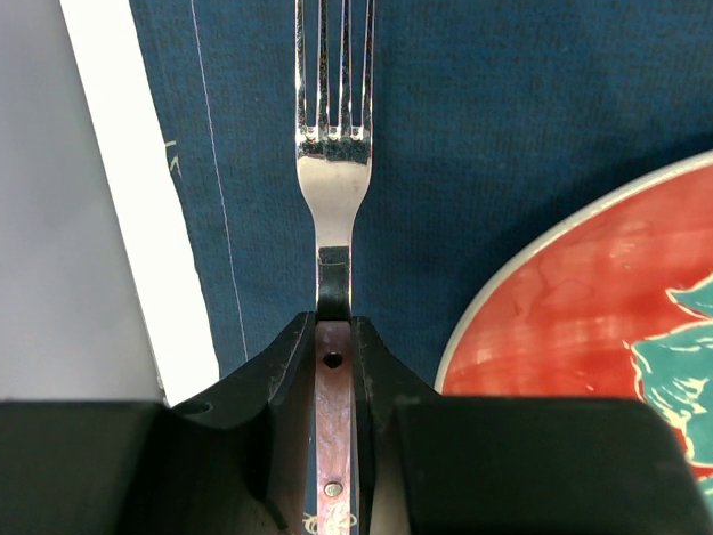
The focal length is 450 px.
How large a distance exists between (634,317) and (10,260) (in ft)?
0.85

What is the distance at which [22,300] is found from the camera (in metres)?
0.21

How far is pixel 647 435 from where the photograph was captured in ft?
0.11

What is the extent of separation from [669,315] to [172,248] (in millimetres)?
202

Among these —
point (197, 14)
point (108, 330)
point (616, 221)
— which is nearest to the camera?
point (616, 221)

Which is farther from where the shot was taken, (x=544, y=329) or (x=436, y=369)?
(x=436, y=369)

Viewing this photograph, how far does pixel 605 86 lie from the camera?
0.14m

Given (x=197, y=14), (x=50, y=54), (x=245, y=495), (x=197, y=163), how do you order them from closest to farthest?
1. (x=245, y=495)
2. (x=197, y=14)
3. (x=197, y=163)
4. (x=50, y=54)

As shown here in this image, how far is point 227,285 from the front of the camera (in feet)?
0.67

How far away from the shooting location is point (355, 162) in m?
0.14

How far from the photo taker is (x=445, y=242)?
170 mm

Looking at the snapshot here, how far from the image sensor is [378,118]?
0.510 feet

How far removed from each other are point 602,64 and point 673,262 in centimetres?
6.6

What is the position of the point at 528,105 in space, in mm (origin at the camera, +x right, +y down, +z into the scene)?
(55, -52, 143)

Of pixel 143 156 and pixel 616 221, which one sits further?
pixel 143 156

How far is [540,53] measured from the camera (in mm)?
136

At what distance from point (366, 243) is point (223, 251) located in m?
0.07

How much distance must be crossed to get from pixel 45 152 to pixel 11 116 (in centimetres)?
1.9

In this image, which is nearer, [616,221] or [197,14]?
[616,221]

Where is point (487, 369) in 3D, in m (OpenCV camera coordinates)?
(0.050, 0.039, 0.169)

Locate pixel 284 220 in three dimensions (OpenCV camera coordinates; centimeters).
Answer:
(-2.9, -1.9, 18.3)

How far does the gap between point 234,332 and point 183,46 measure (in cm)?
12.5

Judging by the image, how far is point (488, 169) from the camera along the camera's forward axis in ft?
0.51
